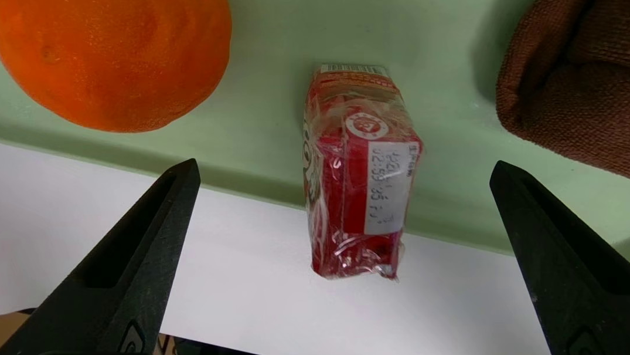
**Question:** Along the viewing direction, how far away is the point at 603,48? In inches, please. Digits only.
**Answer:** 4.8

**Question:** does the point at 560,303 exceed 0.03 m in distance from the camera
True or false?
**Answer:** true

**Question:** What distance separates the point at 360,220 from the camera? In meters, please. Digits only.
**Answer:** 0.101

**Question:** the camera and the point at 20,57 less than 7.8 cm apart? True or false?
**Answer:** false

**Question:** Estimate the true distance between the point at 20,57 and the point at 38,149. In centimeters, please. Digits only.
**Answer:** 10.8

